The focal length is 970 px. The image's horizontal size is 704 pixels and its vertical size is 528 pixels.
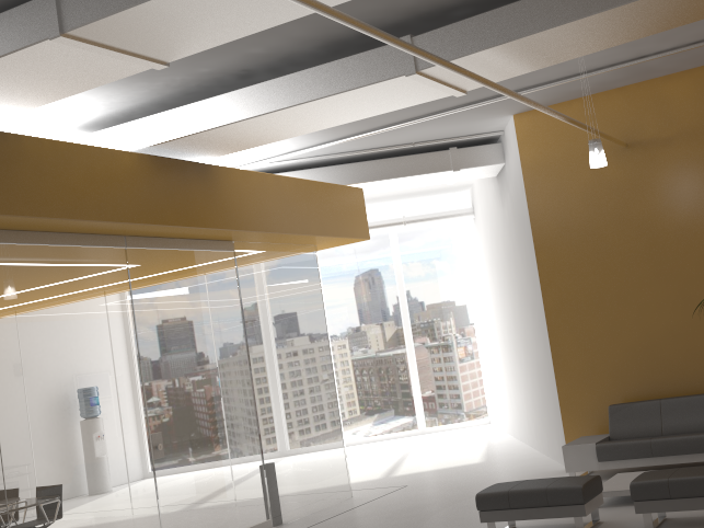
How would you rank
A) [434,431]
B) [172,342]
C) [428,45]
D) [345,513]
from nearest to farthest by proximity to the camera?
[428,45], [172,342], [345,513], [434,431]

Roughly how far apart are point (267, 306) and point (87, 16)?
5.68m

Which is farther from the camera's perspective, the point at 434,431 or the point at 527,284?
the point at 434,431

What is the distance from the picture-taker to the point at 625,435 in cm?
1094

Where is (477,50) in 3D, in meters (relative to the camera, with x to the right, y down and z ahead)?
(1.01, -1.71, 7.76)

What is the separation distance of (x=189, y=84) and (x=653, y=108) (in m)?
5.50

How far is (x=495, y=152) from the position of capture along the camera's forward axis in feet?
43.9

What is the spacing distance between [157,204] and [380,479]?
19.9ft

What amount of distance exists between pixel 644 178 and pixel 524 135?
1.64 metres

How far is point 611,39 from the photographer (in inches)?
314

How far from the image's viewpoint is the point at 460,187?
17.4m

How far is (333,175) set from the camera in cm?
1340

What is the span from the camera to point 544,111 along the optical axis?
8.98m

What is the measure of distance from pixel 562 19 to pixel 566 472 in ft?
17.9

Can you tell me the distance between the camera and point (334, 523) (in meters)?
10.7

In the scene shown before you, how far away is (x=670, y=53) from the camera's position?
10.1 meters

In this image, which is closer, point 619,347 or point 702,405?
point 702,405

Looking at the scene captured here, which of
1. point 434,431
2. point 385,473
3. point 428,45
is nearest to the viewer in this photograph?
point 428,45

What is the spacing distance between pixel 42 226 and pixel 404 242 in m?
12.2

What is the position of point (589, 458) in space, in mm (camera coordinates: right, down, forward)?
(2646, 2168, 10627)

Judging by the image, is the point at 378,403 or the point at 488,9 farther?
the point at 378,403

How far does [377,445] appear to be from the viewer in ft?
62.8

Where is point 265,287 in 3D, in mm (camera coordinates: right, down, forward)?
(-1018, 281, 11640)
